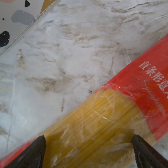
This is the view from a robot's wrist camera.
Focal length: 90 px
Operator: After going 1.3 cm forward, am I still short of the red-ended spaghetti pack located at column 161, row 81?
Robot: yes
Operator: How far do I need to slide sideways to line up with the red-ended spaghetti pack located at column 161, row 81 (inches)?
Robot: 3.0 in right or so.
